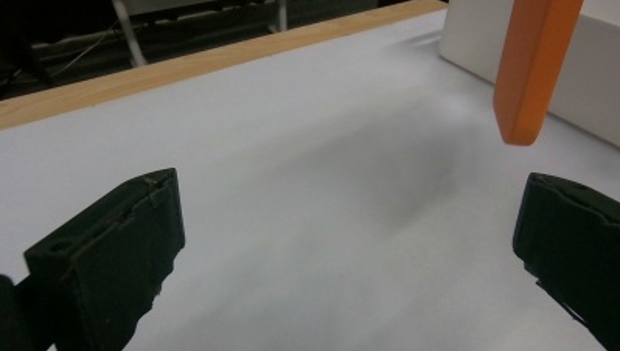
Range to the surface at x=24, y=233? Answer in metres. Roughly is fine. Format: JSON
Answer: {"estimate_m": 0.23}
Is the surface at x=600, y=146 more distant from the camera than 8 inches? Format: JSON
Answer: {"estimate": true}
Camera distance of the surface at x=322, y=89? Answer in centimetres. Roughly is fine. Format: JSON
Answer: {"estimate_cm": 36}
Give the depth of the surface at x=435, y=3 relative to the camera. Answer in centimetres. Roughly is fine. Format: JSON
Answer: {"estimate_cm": 58}
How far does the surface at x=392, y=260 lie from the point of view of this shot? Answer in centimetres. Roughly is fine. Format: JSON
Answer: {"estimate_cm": 22}
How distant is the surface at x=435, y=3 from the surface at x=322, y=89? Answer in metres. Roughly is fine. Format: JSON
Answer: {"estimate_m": 0.36}
